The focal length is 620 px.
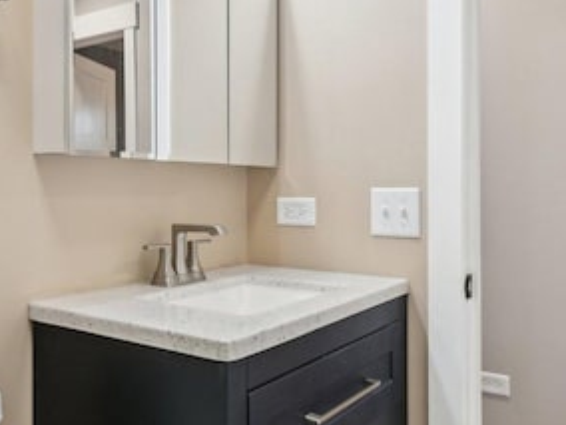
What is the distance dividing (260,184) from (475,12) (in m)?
0.73

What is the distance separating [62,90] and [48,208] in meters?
0.25

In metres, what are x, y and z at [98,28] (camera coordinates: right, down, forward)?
(-0.39, -0.39, 1.26)

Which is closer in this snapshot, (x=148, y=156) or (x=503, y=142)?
(x=148, y=156)

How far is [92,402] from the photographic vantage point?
111 cm

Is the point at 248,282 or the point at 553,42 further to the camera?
the point at 553,42

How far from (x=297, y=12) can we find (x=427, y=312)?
35.0 inches

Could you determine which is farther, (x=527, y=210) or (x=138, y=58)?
(x=527, y=210)

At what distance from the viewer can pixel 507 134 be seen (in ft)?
8.30

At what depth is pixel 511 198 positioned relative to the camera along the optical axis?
100.0 inches

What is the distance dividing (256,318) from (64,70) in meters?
0.61

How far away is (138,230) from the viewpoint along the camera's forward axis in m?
1.50

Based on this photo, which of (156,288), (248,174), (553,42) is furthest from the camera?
(553,42)

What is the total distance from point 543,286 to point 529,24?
3.21ft

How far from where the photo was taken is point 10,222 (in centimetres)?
116

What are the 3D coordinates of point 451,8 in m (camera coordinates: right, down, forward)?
(0.39, -0.49, 1.55)

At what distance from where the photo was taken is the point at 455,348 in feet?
5.18

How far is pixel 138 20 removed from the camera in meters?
1.35

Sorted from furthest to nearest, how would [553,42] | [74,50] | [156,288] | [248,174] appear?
[553,42] > [248,174] > [156,288] > [74,50]

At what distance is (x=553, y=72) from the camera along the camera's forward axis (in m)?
2.45

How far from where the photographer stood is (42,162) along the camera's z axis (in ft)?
4.02

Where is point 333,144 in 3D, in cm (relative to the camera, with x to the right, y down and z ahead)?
(13, -19, 174)

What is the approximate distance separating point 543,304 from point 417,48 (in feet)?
4.33
